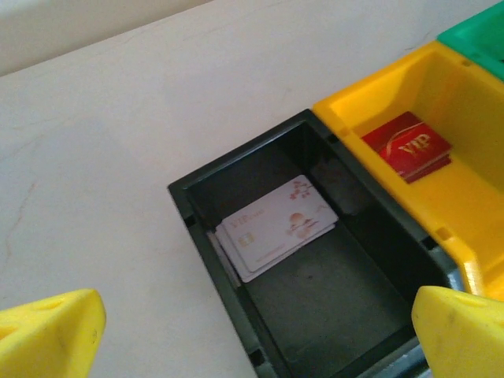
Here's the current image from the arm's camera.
Query: In the frame, is the yellow bin at pixel column 457, row 202 left or right of the gripper jaws?
Result: right
Query: The yellow bin at pixel column 457, row 202: which way does the black plastic bin at pixel column 326, row 314 have to move to get there, right or left?
Result: right
Query: Is the dark red card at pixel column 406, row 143 on the left-hand side of the gripper?
Result: No
Query: To be placed on the black plastic bin at pixel column 326, row 314, does the yellow bin at pixel column 457, row 202 have to go down or up in the frame?
Result: down
Query: Toward the black plastic bin at pixel column 326, row 314, does the dark red card need to move up or down in the image?
Result: down
